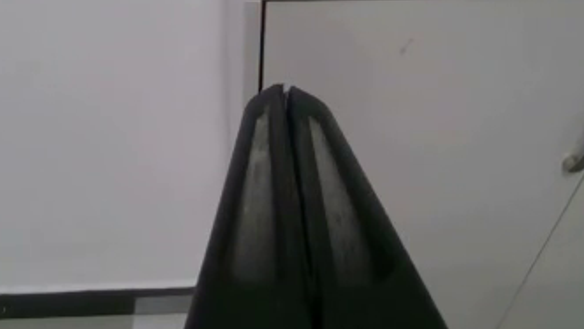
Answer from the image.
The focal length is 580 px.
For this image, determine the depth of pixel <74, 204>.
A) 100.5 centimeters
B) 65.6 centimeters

B

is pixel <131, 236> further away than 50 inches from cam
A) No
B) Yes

A

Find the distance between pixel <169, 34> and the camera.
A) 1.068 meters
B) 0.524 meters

B

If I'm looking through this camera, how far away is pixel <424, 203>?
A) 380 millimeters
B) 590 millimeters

A

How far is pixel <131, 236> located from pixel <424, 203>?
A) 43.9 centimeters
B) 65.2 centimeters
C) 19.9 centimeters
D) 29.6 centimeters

A

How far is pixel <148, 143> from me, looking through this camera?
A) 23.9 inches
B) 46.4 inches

A

